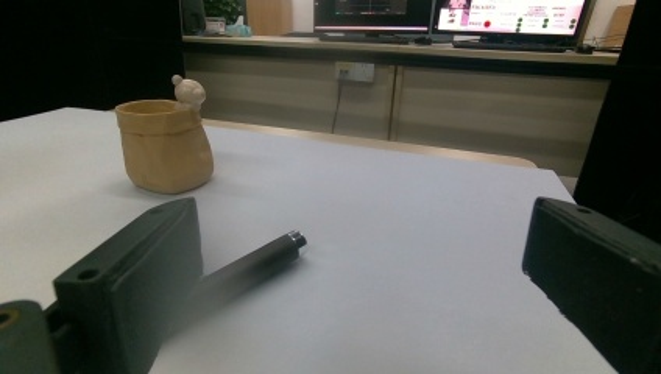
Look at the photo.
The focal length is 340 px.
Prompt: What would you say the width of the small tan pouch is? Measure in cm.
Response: 7.4

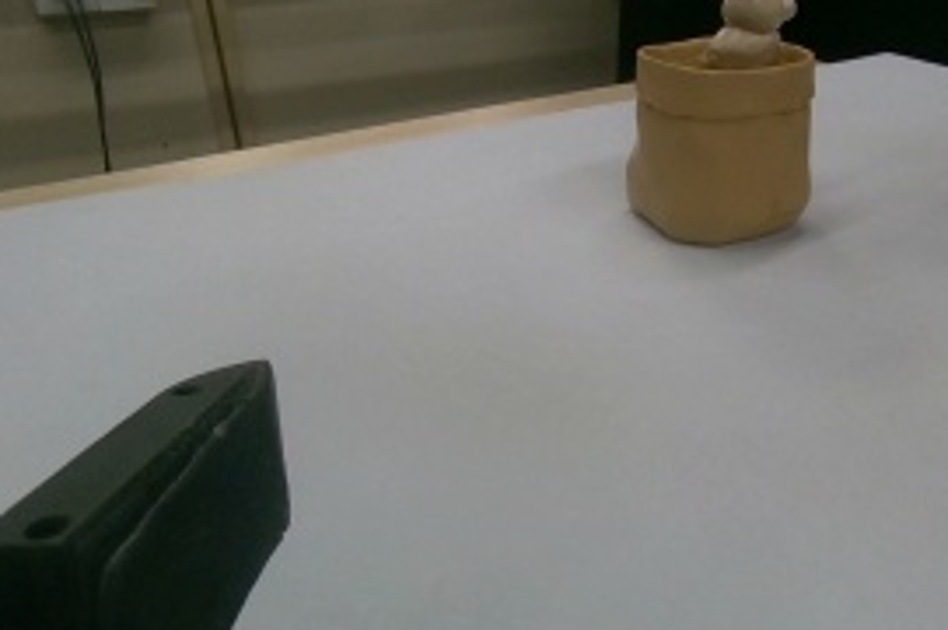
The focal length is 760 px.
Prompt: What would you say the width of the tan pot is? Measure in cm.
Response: 7.4

